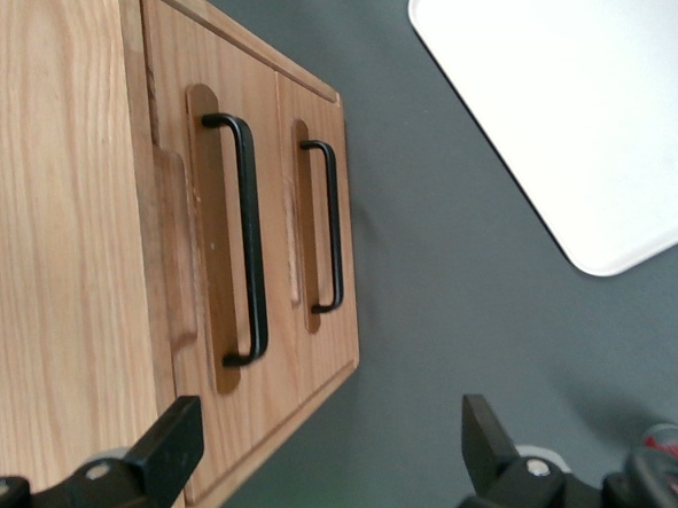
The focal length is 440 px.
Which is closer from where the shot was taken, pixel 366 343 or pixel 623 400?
pixel 623 400

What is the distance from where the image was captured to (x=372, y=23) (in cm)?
52.1

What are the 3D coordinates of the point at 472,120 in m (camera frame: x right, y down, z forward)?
(0.150, -0.150, 0.492)

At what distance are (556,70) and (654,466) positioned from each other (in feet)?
1.52

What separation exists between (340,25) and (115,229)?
0.41 meters

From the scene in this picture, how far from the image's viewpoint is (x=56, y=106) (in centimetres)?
26.0

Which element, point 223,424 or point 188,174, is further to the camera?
point 223,424

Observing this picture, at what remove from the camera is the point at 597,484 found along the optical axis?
479 millimetres

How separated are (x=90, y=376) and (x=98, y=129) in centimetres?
14.7

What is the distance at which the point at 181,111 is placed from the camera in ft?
0.92

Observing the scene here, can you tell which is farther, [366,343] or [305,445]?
[305,445]

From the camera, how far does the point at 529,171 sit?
0.47m

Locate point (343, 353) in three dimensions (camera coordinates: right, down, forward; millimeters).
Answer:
(6, 118, 523)

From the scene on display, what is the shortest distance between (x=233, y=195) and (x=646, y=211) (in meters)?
0.41

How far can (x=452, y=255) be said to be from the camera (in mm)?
516

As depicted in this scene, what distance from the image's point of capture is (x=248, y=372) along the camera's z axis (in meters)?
0.34

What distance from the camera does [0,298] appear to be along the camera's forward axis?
0.977 feet

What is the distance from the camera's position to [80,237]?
263mm

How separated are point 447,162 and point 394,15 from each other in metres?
0.18

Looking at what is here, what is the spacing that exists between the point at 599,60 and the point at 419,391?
0.42 metres

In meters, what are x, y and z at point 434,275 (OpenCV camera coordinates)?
(0.114, 0.026, 0.527)

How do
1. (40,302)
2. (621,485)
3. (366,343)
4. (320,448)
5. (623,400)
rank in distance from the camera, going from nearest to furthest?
(621,485)
(40,302)
(623,400)
(366,343)
(320,448)

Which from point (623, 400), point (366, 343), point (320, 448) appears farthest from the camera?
point (320, 448)
